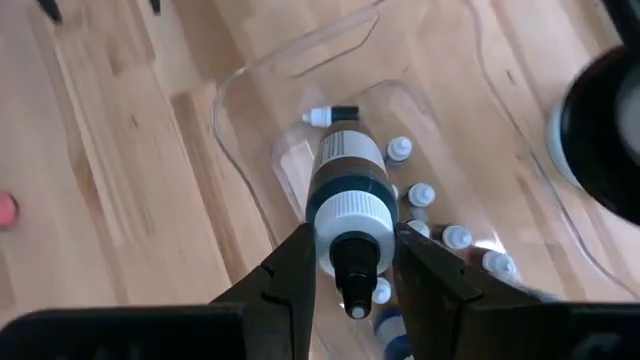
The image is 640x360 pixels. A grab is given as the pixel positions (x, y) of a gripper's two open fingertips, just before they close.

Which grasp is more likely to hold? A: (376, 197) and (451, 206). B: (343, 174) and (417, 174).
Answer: A

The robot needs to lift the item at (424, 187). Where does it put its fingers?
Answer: [[408, 174], [420, 220]]

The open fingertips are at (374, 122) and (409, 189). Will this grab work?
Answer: No

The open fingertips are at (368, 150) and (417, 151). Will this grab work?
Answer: Yes

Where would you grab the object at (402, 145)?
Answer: [[376, 139], [410, 171]]

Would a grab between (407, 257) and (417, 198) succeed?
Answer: No

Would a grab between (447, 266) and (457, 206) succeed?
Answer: Yes

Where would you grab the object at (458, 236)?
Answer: [[444, 258], [450, 212]]

